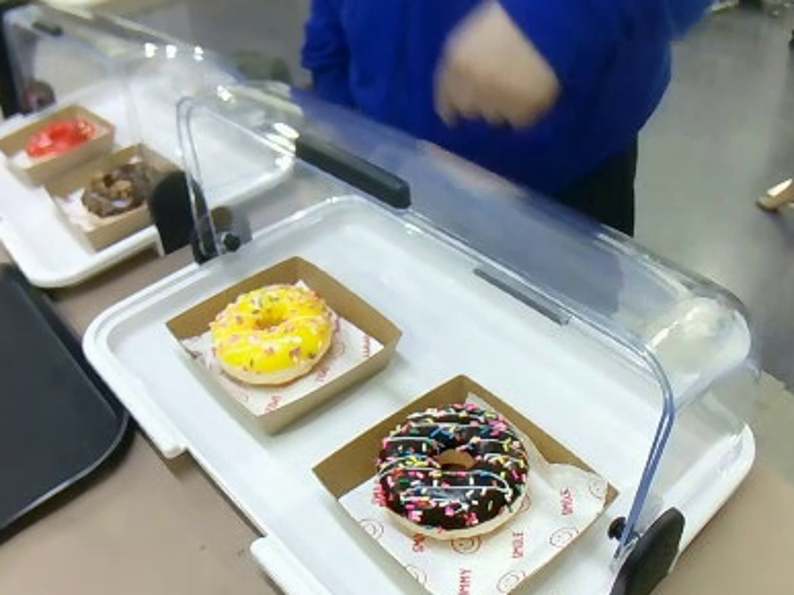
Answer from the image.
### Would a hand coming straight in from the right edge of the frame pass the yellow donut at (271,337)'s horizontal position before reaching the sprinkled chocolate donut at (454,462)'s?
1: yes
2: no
2

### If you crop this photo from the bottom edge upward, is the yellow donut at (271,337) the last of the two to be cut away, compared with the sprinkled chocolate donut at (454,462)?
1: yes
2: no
1

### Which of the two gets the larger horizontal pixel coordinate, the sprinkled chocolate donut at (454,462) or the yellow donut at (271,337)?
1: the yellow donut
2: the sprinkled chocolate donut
2

